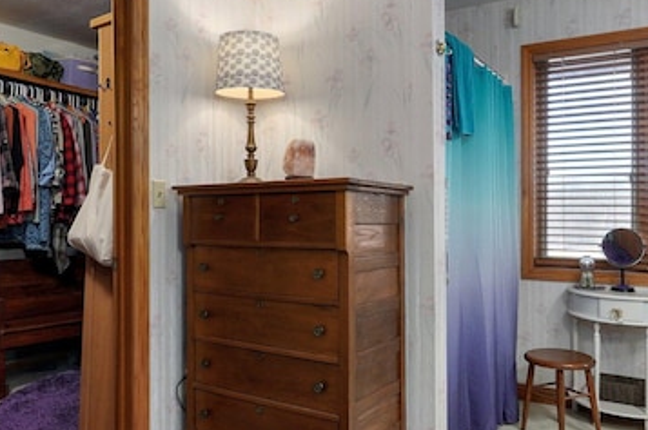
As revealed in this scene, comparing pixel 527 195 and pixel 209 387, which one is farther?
pixel 527 195

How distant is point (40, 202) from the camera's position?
3.88 metres

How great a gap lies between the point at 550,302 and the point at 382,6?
1.97 meters

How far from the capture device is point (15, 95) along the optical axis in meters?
4.02

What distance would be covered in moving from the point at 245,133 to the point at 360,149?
2.02 ft

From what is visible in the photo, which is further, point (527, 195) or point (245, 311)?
point (527, 195)

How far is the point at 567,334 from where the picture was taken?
3356 mm

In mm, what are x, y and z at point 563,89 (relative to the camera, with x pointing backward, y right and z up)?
(-3444, 1406, 733)

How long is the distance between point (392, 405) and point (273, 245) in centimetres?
79

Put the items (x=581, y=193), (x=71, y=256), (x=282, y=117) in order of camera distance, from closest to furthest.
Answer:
(x=282, y=117)
(x=581, y=193)
(x=71, y=256)

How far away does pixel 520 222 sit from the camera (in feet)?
11.5

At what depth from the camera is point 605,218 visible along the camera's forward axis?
3318mm

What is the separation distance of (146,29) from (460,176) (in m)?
1.48

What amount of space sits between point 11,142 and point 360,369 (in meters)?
2.74

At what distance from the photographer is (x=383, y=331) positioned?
2.28 meters

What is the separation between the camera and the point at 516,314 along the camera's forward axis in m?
3.43

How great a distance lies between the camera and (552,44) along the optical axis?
3403 mm

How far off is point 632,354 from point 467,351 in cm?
106

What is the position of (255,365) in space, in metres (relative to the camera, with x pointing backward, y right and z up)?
(-2.27, -0.25, -0.56)

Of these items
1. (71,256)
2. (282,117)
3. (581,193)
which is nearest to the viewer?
(282,117)

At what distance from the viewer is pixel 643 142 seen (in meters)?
3.19

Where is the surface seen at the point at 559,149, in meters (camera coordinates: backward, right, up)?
(-3.46, 1.39, 0.38)

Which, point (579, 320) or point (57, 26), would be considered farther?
point (57, 26)
